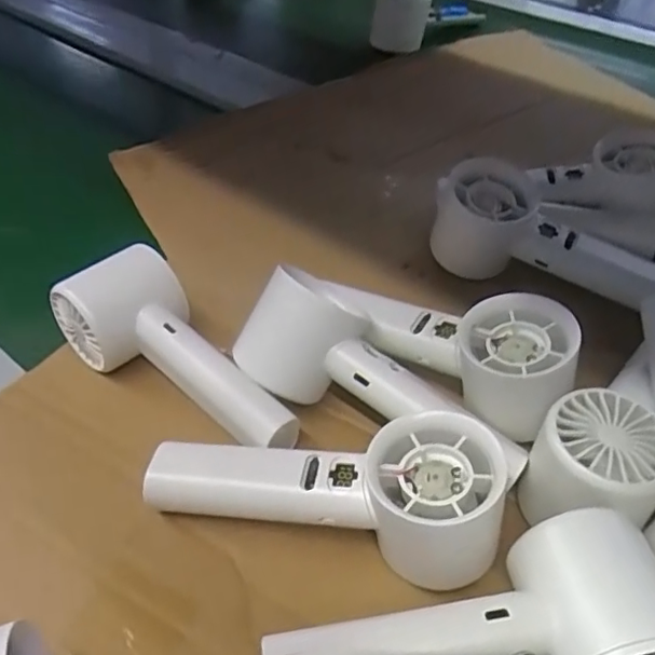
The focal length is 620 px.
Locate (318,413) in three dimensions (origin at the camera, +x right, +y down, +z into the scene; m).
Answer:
(-0.005, 0.047, 0.342)

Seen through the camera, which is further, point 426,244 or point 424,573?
point 426,244

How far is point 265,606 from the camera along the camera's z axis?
268 millimetres

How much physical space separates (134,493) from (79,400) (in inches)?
2.88

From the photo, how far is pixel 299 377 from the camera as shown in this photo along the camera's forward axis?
32.4 cm

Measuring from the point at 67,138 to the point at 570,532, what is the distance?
85.6 cm

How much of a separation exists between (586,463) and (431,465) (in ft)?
0.210

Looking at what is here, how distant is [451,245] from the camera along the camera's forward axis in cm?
39.7

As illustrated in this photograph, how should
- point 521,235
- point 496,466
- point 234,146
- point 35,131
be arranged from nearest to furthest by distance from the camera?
point 496,466 → point 521,235 → point 234,146 → point 35,131

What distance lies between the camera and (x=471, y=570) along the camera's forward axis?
10.68 inches

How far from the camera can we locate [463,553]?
10.48 inches

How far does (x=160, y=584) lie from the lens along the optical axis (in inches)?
10.73

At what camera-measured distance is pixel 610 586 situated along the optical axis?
227 mm

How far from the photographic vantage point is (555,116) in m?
0.568

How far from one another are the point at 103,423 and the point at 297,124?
0.323 m

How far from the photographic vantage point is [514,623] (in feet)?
0.743

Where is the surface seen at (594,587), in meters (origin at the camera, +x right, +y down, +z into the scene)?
(0.098, 0.095, 0.229)

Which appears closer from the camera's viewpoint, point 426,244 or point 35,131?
point 426,244

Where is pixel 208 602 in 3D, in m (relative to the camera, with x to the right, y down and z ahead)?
(-0.051, 0.118, 0.267)

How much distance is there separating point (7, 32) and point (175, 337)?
71.1cm

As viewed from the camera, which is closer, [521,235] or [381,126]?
[521,235]

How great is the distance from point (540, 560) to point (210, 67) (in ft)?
1.931

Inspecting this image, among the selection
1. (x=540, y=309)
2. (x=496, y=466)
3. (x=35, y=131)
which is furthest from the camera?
(x=35, y=131)
